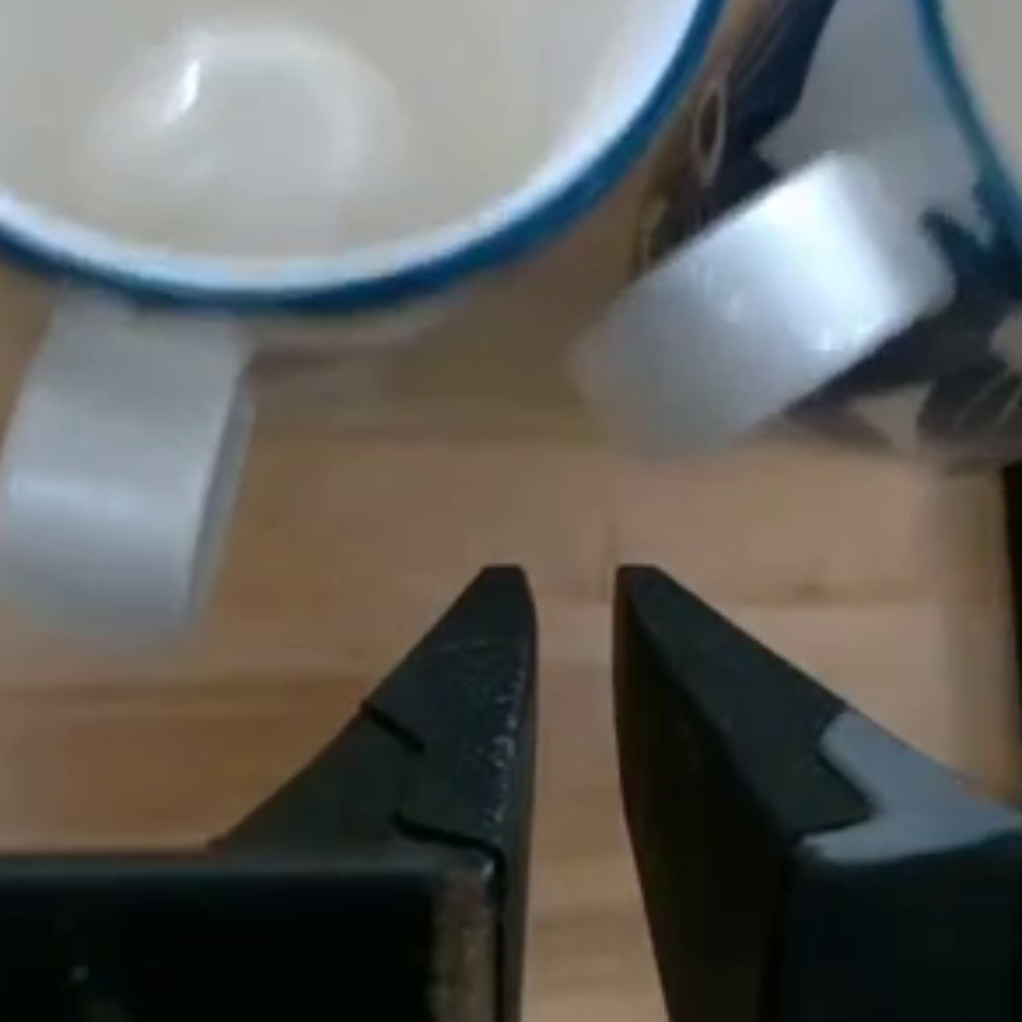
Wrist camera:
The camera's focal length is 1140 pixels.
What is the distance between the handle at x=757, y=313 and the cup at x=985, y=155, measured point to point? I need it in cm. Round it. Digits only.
2
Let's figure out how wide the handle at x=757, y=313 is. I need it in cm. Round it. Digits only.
2
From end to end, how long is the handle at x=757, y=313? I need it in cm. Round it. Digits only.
3
